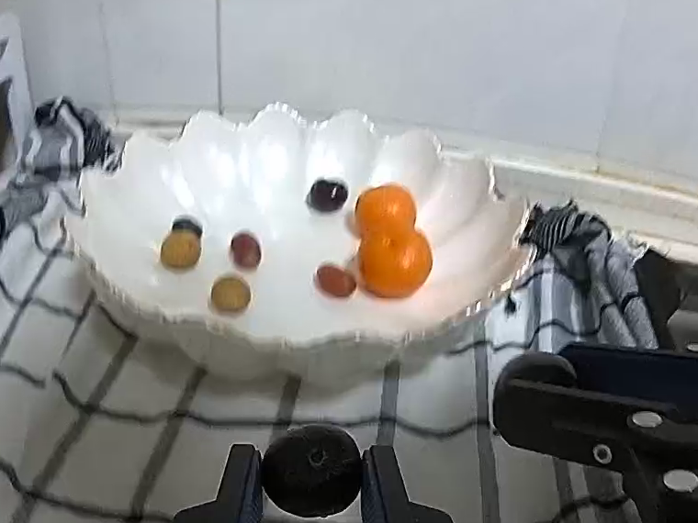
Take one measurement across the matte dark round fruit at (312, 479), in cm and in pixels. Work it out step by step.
True span: about 2.1 cm
Opposite edges: (312, 423), (312, 517)
Apparent span = 517 - 423 = 94 px
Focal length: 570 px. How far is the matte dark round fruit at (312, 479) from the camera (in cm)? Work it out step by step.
Distance from the camera = focal length * true span / apparent span = 570 * 2.1 / 94 = 12.7 cm
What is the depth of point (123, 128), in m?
0.48
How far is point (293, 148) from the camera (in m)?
0.44
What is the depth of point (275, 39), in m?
0.42
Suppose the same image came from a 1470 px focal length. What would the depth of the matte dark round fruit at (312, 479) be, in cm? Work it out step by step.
Distance from the camera = focal length * true span / apparent span = 1470 * 2.1 / 94 = 32.8 cm
